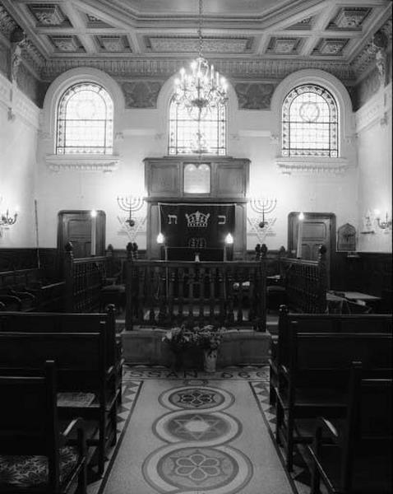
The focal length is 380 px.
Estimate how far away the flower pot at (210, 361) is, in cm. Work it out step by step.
Edge pixels: (212, 350), (210, 373)
Actual span: about 30.8 cm
Apparent span = sqrt((212 - 210)^2 + (373 - 350)^2) = 23 px
Depth = focal length * actual span / apparent span = 380 * 30.8 / 23 = 508.9 cm
